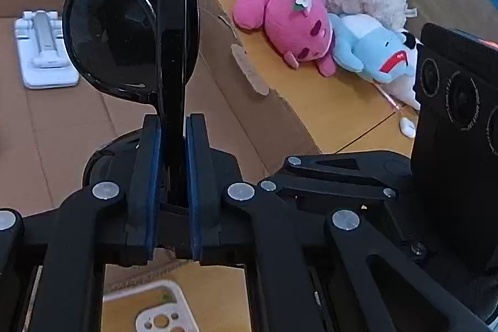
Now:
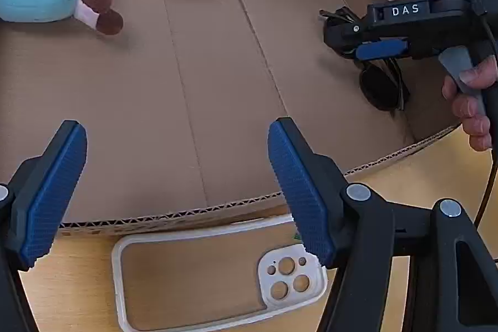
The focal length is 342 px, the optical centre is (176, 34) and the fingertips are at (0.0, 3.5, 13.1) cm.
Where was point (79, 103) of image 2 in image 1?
out of view
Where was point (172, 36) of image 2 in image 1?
[34, 135]
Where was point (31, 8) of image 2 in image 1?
out of view
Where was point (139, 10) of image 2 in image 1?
[4, 112]
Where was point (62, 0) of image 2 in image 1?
out of view
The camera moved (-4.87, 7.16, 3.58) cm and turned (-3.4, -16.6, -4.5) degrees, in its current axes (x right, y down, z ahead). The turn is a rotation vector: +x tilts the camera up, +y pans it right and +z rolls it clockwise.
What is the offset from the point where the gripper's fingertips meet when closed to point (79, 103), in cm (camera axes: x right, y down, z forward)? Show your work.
In image 1: out of view, so can't triangulate
Estimated depth ≈ 24.3 cm
Right of the camera ≈ -7.3 cm
Down from the camera ≈ 5.2 cm
From the fingertips = (right, down, depth) - fingertips = (-7.3, 5.2, 24.3) - (0.0, 3.5, 13.1) = (-7.3, 1.7, 11.2) cm
Would the fingertips close on that exact spot? no
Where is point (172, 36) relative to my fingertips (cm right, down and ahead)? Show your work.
In image 1: (34, 135)
Lens distortion: too large to triangulate
Estimated depth ≈ 30.9 cm
Right of the camera = (x - centre x) × depth / focal length = (172 - 176) × 30.9 / 342 = -0.4 cm
Down from the camera = (y - centre y) × depth / focal length = (36 - 34) × 30.9 / 342 = 0.2 cm
From the fingertips = (right, down, depth) - fingertips = (-0.4, 0.2, 30.9) - (0.0, 3.5, 13.1) = (-0.4, -3.3, 17.8) cm
Would the fingertips close on that exact spot? no
